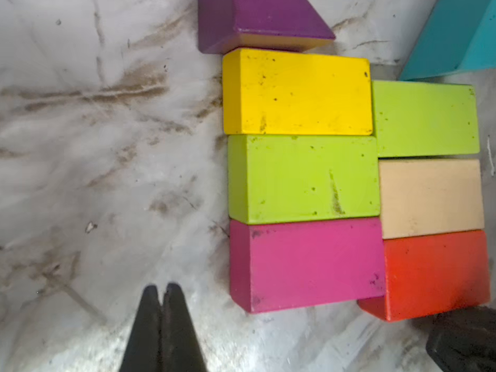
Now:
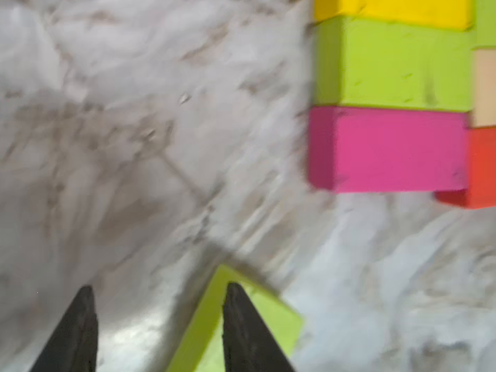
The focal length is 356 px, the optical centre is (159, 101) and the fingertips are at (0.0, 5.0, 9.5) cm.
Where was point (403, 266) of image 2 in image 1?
[327, 370]
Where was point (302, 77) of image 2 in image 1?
[214, 190]
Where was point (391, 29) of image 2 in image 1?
[295, 143]
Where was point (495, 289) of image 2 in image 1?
out of view
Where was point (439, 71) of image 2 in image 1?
[346, 179]
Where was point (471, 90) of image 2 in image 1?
[379, 198]
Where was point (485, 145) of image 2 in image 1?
[397, 257]
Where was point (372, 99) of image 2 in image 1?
[278, 216]
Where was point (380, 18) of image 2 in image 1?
[282, 134]
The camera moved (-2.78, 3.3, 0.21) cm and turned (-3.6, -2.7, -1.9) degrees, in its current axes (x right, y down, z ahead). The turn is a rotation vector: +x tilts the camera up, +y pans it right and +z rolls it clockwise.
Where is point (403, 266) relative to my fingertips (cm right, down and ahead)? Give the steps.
In image 1: (327, 370)
Lens distortion: small
Without the rotation = (327, 370) rotated by (3.6, 2.7, 1.9) degrees = (331, 347)
Shift in y = 347 - 266 = 81 px
Pixels from centre = 347 - 101 = 246 px
Depth = (focal length * move down - pixels from centre * move ahead) / shift = (356 * 3.3 - 246 * 0.21) / 81 = (1174.8 - 51.66) / 81 = 1123.14 / 81 = 13.9 cm
Right of the camera: about 9.6 cm
Down from the camera: about 6.0 cm
Offset = (right, down, depth) - fingertips = (9.6, 6.0, 13.9) - (0.0, 5.0, 9.5) = (9.6, 1.0, 4.4) cm
Would the fingertips close on that exact spot? no
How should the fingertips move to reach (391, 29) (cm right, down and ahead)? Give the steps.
In image 1: (295, 143)
Lens distortion: small
Without the rotation = (295, 143) rotated by (3.6, 2.7, 1.9) degrees = (313, 126)
Shift in y = 126 - 29 = 97 px
Pixels from centre = 126 - 101 = 25 px
Depth = (focal length * move down - pixels from centre * move ahead) / shift = (356 * 3.3 - 25 * 0.21) / 97 = (1174.8 - 5.25) / 97 = 1169.55 / 97 = 12.1 cm
Right of the camera = (x - centre x) * depth / focal length = (391 - 159) * 12.1 / 356 = 7.9 cm
Down from the camera = (y - centre y) * depth / focal length = (29 - 101) * 12.1 / 356 = -2.4 cm
Offset = (right, down, depth) - fingertips = (7.9, -2.4, 12.1) - (0.0, 5.0, 9.5) = (7.9, -7.4, 2.6) cm
Would the fingertips close on that exact spot? no
